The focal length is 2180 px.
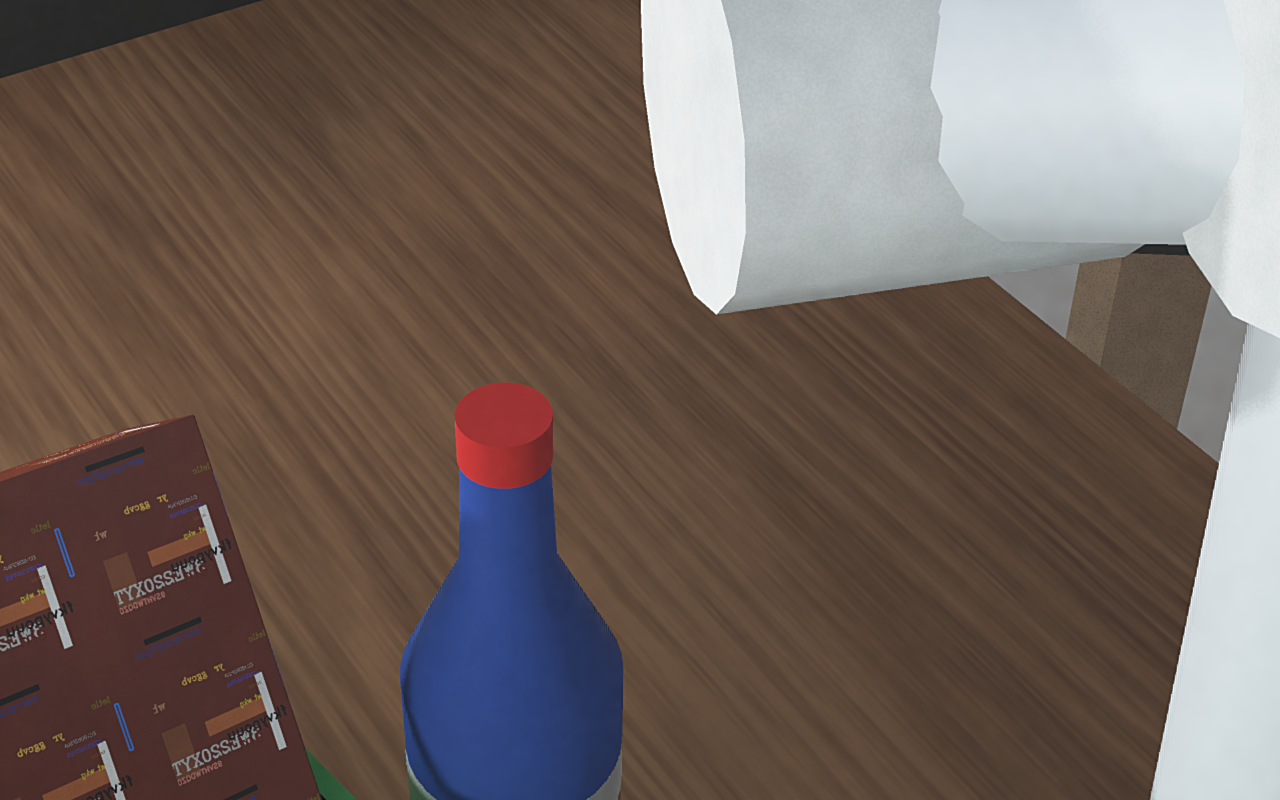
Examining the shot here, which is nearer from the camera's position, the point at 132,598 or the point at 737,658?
the point at 132,598

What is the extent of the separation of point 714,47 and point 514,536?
0.19m

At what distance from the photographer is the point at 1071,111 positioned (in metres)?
0.52

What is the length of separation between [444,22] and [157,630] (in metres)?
0.80

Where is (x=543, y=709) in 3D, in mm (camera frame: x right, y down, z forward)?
(-31, 101, 710)

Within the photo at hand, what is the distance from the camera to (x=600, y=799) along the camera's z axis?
2.469ft

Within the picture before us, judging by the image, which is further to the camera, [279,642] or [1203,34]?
[279,642]

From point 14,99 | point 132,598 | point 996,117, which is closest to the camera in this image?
point 996,117

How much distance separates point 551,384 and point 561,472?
0.07 meters

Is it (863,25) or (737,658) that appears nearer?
(863,25)

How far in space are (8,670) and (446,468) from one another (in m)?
0.46

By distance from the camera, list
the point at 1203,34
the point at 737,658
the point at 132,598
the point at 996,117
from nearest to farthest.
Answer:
the point at 1203,34 < the point at 996,117 < the point at 132,598 < the point at 737,658

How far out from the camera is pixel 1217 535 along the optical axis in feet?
1.91

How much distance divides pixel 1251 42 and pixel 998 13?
2.70 inches

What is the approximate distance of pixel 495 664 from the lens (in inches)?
27.68

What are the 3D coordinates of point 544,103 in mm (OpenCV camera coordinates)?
(-59, -182, 1335)

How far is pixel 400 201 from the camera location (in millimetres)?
1256

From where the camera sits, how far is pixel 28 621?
0.64m

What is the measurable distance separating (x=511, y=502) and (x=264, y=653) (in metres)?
0.10

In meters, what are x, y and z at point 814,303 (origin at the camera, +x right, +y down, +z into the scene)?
(0.095, -0.053, 1.192)

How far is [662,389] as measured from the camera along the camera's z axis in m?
1.14

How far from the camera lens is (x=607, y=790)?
2.476 feet

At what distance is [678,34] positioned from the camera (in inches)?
23.05
